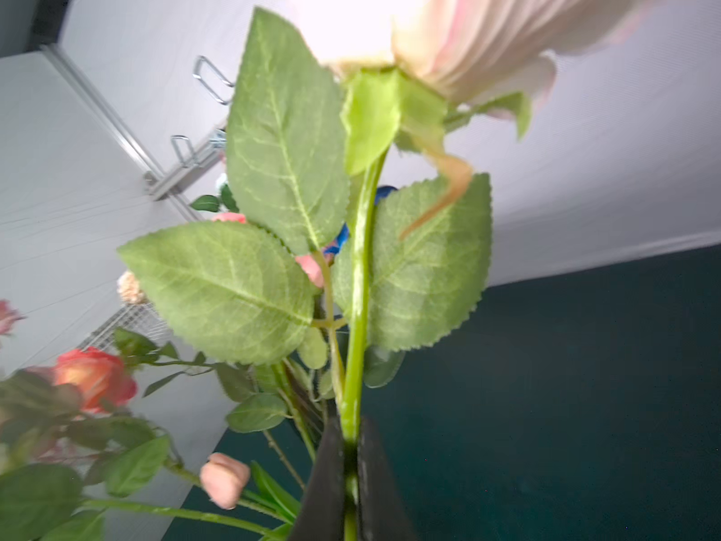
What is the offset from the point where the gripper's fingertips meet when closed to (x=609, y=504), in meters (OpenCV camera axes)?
(0.282, 0.195, 0.264)

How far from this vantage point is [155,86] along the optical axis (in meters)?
0.669

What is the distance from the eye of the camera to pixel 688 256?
51.3 cm

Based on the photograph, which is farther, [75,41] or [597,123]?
[75,41]

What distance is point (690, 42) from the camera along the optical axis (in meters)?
0.411

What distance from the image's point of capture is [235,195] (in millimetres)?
87

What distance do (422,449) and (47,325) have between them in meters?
0.797

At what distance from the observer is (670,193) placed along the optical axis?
1.688ft

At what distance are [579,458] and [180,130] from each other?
95.7 centimetres

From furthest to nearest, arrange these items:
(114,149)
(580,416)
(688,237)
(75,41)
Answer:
(114,149) > (75,41) > (688,237) > (580,416)

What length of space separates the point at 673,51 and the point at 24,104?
4.062 ft

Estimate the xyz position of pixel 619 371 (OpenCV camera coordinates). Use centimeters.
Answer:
(35.7, 13.0, 44.4)

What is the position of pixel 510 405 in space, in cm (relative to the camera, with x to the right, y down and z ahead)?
(22.9, 19.3, 48.2)

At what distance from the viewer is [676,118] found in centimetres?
46.0

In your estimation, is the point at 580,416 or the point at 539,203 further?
the point at 539,203

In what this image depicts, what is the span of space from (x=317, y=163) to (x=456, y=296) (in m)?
0.048

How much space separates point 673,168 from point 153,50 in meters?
0.981

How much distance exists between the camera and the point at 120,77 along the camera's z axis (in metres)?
0.684

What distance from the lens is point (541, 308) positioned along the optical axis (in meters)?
0.580

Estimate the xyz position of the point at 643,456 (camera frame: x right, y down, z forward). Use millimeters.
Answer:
(326, 201, 374)

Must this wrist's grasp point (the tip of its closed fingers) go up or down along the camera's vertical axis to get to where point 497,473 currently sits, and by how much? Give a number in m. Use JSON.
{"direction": "down", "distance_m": 0.209}

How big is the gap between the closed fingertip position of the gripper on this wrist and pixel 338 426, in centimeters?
1.0

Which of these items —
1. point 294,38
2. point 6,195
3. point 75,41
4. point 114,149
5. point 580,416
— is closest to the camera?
point 294,38

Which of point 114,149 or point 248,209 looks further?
point 114,149

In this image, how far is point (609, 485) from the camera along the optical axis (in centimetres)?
37.0

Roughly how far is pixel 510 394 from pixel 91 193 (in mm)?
1029

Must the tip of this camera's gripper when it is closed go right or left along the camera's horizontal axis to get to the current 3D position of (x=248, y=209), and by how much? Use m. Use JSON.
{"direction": "left", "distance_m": 0.028}
